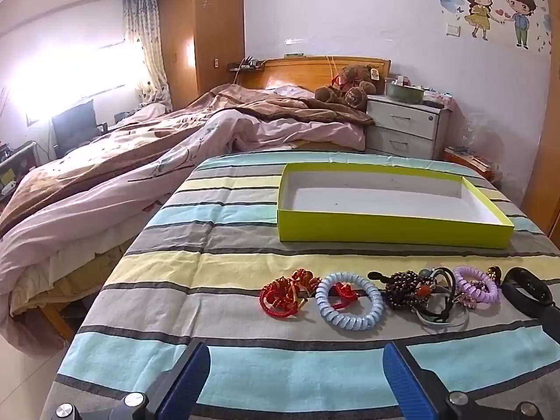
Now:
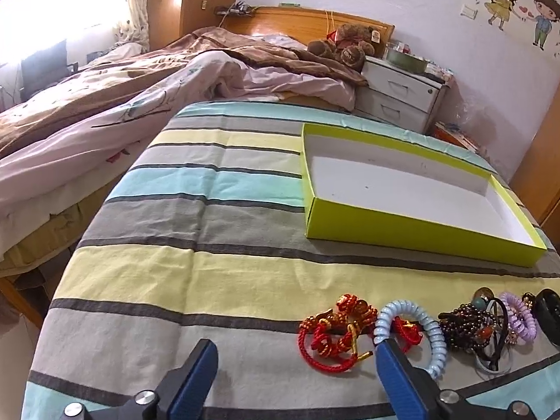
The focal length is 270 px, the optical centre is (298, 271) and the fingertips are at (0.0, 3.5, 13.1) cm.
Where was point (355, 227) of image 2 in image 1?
[312, 228]
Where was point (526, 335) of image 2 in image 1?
[483, 299]
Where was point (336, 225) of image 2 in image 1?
[300, 229]
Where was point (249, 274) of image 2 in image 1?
[235, 264]
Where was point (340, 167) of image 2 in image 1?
[318, 193]
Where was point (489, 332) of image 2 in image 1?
[427, 290]
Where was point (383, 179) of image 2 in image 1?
[354, 197]
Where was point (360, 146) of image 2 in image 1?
[336, 174]
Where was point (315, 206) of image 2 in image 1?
[279, 216]
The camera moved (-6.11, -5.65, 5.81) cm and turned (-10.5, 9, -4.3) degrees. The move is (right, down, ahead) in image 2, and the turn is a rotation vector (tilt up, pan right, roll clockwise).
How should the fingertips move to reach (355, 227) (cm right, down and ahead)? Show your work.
Same point in image 1: (312, 228)
Lens distortion: small
With the camera's turn undone = (312, 228) rotated by (10.5, -9, 4.3) degrees = (274, 174)
Disparity in x = 274 - 355 = -81 px
Pixels from centre = 274 - 298 = -24 px
Depth = (focal length * move right - pixels from centre * move ahead) / disparity = (270 * (-6.11) - (-24) * 5.81) / (-81) = (-1649.7 - (-139.44)) / (-81) = -1510.26 / (-81) = 18.6 cm
Right of the camera = (x - centre x) * depth / focal length = (355 - 298) * 18.6 / 270 = 3.9 cm
Down from the camera = (y - centre y) * depth / focal length = (227 - 271) * 18.6 / 270 = -3.0 cm
From the fingertips = (right, down, depth) - fingertips = (3.9, -3.0, 18.6) - (0.0, 3.5, 13.1) = (3.9, -6.5, 5.5) cm
If I closed now, would that point be between the fingertips? no
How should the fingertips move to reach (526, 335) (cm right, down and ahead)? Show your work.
Same point in image 1: (483, 299)
Lens distortion: too large to triangulate
Depth by eye ~ 15.2 cm
Right of the camera ~ 18.1 cm
Down from the camera ~ 5.1 cm
From the fingertips = (right, down, depth) - fingertips = (18.1, 5.1, 15.2) - (0.0, 3.5, 13.1) = (18.1, 1.6, 2.1) cm
If I closed now, would that point be between the fingertips? no
